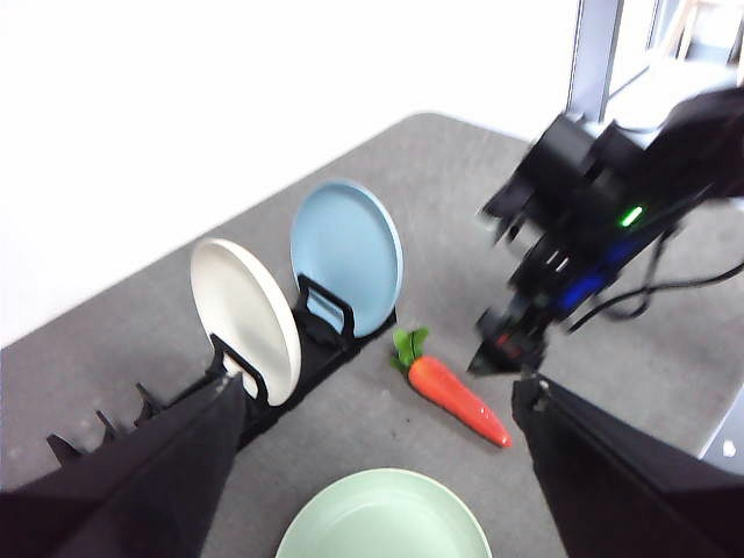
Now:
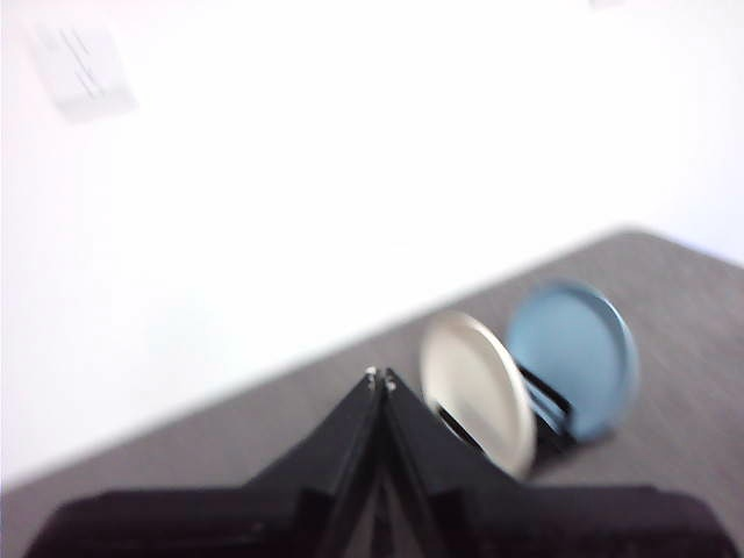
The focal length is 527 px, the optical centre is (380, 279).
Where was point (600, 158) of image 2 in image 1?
[376, 35]
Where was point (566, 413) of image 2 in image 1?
[349, 313]
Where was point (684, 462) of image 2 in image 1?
[461, 336]
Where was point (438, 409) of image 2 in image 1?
[218, 337]
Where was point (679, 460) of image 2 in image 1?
[457, 336]
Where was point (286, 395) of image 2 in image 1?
[53, 352]
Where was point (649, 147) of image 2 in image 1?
[425, 19]
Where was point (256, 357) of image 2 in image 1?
[6, 316]
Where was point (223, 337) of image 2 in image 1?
out of view
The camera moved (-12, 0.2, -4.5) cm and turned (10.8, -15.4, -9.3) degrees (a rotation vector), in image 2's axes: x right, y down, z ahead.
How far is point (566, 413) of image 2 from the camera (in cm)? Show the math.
Match in image 1: (349, 313)
Lens distortion: small
Without the rotation = (349, 313) rotated by (-10.8, 15.4, 9.3) degrees = (480, 423)
Disparity in x = 480 - 566 = -86 px
Pixels from centre = 480 - 380 = 100 px
Depth = (focal length * move right - pixels from centre * move ahead) / disparity = (527 * (-12) - 100 * (-4.5)) / (-86) = (-6324 - (-450)) / (-86) = -5874 / (-86) = 68.3 cm
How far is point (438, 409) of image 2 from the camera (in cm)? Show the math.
Match in image 1: (218, 337)
Lens distortion: small
Without the rotation = (218, 337) rotated by (-10.8, 15.4, 9.3) degrees = (346, 420)
Disparity in x = 346 - 438 = -92 px
Pixels from centre = 346 - 380 = -34 px
Depth = (focal length * move right - pixels from centre * move ahead) / disparity = (527 * (-12) - (-34) * (-4.5)) / (-92) = (-6324 - 153) / (-92) = -6477 / (-92) = 70.4 cm
